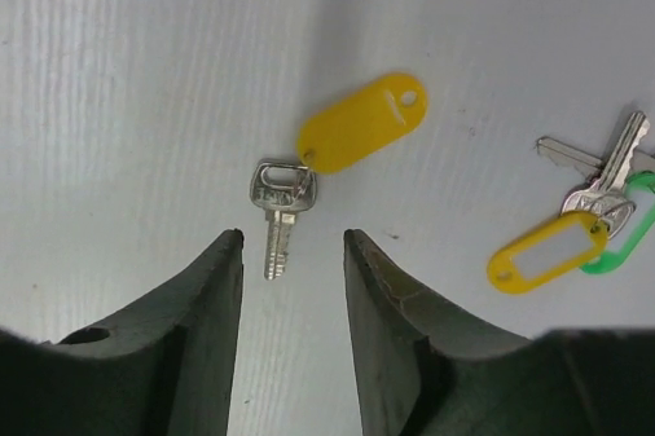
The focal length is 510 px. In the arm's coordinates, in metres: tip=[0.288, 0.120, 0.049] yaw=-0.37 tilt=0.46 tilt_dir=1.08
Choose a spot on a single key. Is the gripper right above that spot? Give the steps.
Single key: pixel (278, 211)
Spot straight below the gripper: (287, 182)
Error right in the image: about -0.004 m
Error up in the image: about -0.012 m
Image right, in the arm's axes = (cos(yaw), sin(yaw)) = (cos(-0.37), sin(-0.37)) = (0.932, -0.362)
Image up, in the arm's axes = (-sin(yaw), cos(yaw)) = (0.362, 0.932)
Move = error right * image right + error up * image up = -0.004 * (0.932, -0.362) + (-0.012) * (0.362, 0.932) = (-0.008, -0.010) m
Target = tip + move = (0.288, 0.120) + (-0.008, -0.010) = (0.280, 0.110) m
Length of the move = sqrt((-0.008)^2 + (-0.010)^2) = 0.013 m
Lined up (within 0.02 m)? 0.013 < 0.02, so yes
